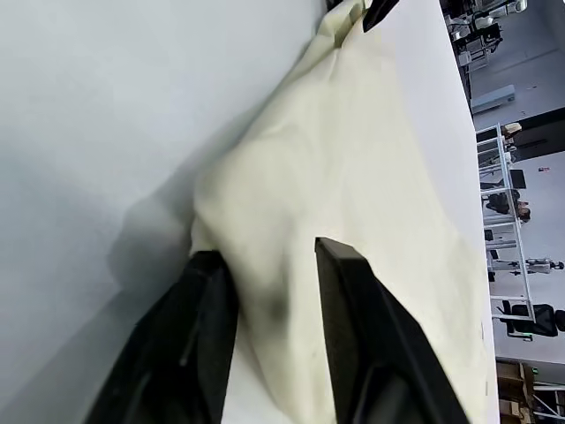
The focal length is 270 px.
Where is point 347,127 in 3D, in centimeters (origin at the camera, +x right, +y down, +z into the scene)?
(4.0, -6.1, 16.4)

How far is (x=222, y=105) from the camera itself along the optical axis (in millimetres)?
111

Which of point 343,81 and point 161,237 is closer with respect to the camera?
point 161,237

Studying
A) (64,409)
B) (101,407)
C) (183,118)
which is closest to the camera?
(101,407)

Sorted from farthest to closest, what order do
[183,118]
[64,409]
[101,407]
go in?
[183,118]
[64,409]
[101,407]

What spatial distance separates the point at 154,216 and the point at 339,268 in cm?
5.8

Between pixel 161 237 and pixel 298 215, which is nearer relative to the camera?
pixel 161 237

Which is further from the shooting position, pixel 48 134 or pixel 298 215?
pixel 298 215

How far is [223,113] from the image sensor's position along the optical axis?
0.11 m

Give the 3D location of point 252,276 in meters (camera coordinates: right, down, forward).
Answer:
(-0.009, 0.015, 0.082)

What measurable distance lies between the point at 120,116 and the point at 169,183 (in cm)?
2.4

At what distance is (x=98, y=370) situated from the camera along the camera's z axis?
7.5 centimetres

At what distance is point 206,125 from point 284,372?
0.307 feet

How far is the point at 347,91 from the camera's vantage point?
172 millimetres

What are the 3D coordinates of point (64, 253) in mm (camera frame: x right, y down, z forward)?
(-58, 7, 71)

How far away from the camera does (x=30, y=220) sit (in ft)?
0.22

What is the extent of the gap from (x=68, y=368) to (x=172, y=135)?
0.246 feet

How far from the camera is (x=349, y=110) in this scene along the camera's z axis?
0.17m

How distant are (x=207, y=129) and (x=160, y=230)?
0.142 ft

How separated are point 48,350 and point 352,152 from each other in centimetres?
16.2

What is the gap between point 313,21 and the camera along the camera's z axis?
0.600 feet

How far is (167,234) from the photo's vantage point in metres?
0.08

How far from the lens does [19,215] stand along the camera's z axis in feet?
0.22
